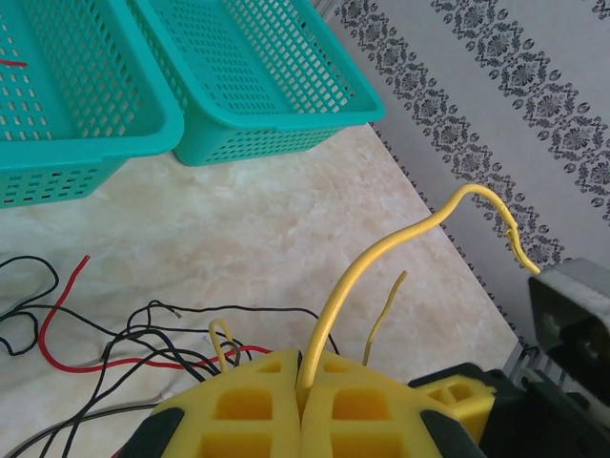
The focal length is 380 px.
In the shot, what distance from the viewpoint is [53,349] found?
23.3 centimetres

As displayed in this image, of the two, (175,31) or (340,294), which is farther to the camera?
(175,31)

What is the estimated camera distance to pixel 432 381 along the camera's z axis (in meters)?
0.184

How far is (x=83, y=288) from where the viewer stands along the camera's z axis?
260mm

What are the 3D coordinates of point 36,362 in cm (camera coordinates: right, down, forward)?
(-15.9, 7.9, 22.5)

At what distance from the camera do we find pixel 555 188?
55.0cm

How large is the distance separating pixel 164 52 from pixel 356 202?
0.302 m

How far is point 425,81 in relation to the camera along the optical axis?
0.640 meters

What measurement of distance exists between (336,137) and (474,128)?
235 millimetres

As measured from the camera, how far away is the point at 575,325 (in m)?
0.141

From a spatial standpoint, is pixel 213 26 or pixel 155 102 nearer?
pixel 155 102

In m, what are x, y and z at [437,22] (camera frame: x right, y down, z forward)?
(0.227, -0.341, 0.604)

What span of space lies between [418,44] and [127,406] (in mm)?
664

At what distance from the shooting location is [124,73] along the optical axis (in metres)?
0.264

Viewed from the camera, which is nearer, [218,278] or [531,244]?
[218,278]

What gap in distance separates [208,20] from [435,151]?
1.375ft

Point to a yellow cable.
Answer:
(376,250)

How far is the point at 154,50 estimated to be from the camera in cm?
28.0
